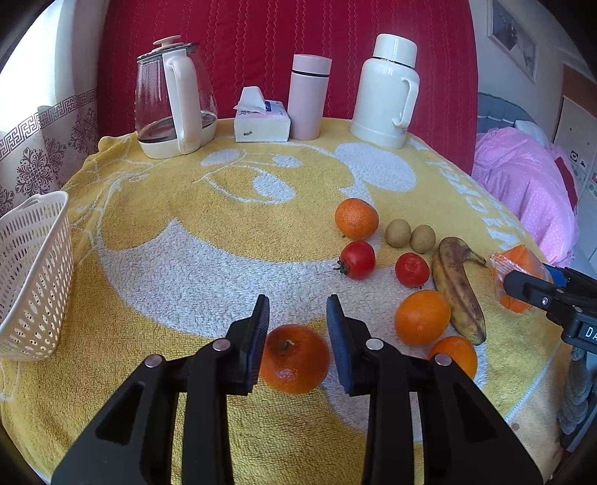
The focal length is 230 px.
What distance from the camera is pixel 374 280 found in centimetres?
17.6

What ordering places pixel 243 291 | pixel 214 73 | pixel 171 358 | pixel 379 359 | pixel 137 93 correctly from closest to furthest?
pixel 379 359 < pixel 171 358 < pixel 243 291 < pixel 137 93 < pixel 214 73

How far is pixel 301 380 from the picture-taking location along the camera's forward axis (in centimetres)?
9.3

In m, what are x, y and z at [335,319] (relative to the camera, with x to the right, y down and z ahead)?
(0.018, 0.034, 0.100)

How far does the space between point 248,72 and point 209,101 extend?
42.0 centimetres

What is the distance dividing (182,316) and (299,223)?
13.3 cm

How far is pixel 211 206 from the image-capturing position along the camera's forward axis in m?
0.223

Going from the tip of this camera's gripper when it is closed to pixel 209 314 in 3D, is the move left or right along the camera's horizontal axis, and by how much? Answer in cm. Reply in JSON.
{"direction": "left", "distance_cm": 5.9}

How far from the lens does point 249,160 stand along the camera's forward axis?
0.293 meters

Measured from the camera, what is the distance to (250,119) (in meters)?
0.326

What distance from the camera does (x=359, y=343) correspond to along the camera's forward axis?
81 mm

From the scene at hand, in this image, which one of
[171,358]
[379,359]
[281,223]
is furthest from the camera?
[281,223]

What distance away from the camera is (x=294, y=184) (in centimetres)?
26.1

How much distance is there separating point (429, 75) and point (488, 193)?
0.724 m

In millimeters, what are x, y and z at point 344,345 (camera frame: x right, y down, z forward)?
(19, 39, 81)

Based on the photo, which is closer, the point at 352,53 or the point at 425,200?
the point at 425,200

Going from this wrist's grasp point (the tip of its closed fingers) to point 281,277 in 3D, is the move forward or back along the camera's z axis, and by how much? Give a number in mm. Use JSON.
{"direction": "forward", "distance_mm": 41}

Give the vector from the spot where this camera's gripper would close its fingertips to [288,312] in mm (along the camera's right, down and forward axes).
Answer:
(-5, 12, 21)

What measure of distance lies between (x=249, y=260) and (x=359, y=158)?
9.77 inches

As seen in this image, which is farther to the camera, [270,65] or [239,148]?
[270,65]

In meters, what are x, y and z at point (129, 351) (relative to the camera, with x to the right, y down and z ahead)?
(-0.112, 0.072, 0.111)

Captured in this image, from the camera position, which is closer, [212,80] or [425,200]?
[425,200]

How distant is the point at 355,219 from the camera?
0.617ft

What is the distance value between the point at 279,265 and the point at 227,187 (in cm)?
12.2

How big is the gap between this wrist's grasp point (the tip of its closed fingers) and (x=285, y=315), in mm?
25

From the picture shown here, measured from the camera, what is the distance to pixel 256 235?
199mm

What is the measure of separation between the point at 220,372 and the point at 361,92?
0.491 metres
